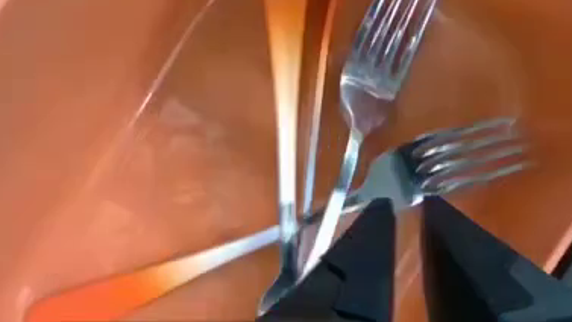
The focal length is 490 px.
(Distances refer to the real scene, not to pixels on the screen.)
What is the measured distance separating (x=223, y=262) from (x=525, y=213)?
0.104 m

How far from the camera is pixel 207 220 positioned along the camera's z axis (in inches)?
6.96

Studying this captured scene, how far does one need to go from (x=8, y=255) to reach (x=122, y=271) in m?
0.033

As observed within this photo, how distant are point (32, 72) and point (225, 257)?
3.47 inches

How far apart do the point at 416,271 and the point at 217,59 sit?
0.341 feet

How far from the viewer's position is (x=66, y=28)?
4.45 inches

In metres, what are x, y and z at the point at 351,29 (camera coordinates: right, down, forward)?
(0.023, -0.046, 0.168)

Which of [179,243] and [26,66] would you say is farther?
[179,243]

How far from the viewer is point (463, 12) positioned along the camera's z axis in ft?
0.537

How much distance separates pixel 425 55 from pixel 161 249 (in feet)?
0.373

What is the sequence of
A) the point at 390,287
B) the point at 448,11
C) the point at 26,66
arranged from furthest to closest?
the point at 448,11
the point at 26,66
the point at 390,287

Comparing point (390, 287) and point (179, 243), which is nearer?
point (390, 287)

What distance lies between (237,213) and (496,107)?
101 millimetres

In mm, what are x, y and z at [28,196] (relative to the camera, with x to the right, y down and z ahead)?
(-72, 10, 152)

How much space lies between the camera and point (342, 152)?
17.3 cm

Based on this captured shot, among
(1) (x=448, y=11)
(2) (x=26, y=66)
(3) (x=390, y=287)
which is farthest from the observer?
(1) (x=448, y=11)

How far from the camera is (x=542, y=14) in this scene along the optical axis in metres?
0.141

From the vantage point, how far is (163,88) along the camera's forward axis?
0.558 ft

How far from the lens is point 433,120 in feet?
0.564

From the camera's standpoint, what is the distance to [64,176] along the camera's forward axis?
0.540ft

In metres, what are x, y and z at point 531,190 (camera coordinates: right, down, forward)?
(0.084, 0.010, 0.159)

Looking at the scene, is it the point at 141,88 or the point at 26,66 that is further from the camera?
the point at 141,88

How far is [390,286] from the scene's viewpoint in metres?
0.067
